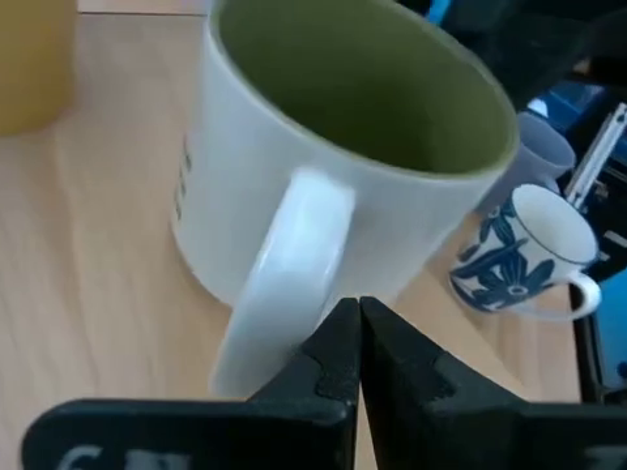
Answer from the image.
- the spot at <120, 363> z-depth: 15 cm
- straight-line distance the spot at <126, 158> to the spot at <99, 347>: 9 cm
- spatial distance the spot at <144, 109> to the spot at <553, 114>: 68 cm
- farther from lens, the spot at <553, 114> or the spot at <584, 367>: the spot at <553, 114>
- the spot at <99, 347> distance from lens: 15 cm
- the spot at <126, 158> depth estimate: 20 cm
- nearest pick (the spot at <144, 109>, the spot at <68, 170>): the spot at <68, 170>
